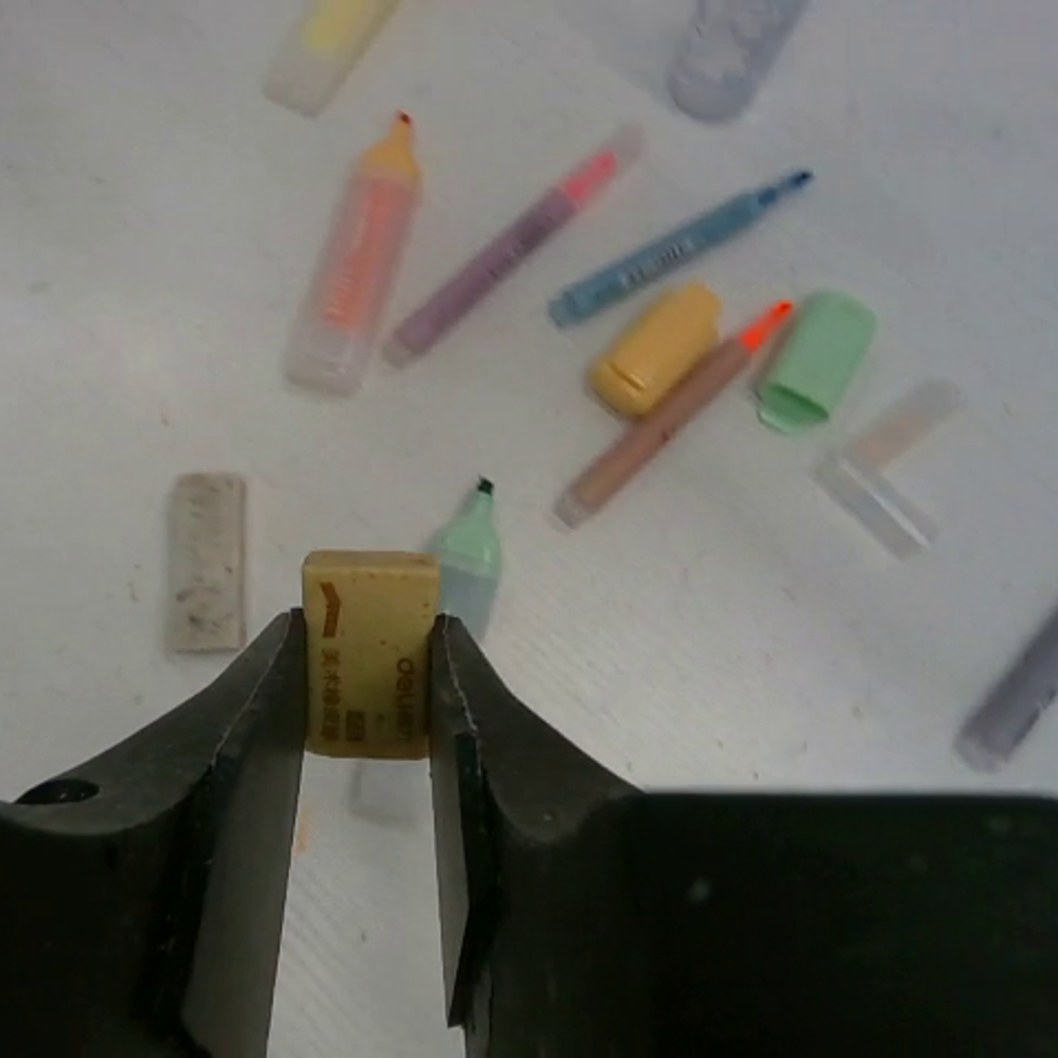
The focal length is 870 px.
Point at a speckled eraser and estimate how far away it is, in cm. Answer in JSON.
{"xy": [208, 501], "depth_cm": 26.3}
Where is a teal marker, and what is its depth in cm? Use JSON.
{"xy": [622, 276], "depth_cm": 28.3}
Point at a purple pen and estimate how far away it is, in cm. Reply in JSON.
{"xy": [446, 307], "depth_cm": 28.0}
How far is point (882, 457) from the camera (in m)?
0.277
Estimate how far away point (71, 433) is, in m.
0.279
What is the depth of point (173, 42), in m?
0.314
